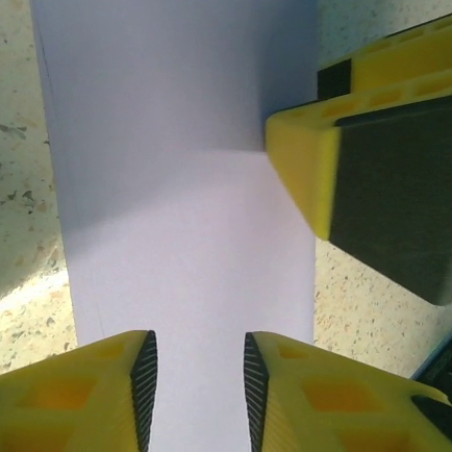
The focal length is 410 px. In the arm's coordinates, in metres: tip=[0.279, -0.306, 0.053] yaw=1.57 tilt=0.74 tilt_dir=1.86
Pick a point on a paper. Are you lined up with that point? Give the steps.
Paper: pixel (170, 51)
Where the gripper would land if it went straight down: (110, 284)
Error right in the image ≈ 0.023 m
Error up in the image ≈ 0.068 m
Image right, in the arm's axes = (cos(yaw), sin(yaw)) = (cos(1.57), sin(1.57)) = (0.001, 1.000)
Image up, in the arm's axes = (-sin(yaw), cos(yaw)) = (-1.000, 0.001)
Move = error right × image right + error up × image up = 0.023 × (0.001, 1.000) + 0.068 × (-1.000, 0.001) = (-0.068, 0.023) m
New position = tip + move = (0.279, -0.306) + (-0.068, 0.023) = (0.211, -0.283) m
Distance to move = √((-0.068)² + 0.023²) = 0.072 m
Lined up (within 0.02 m)? 0.072 ≥ 0.02, so no
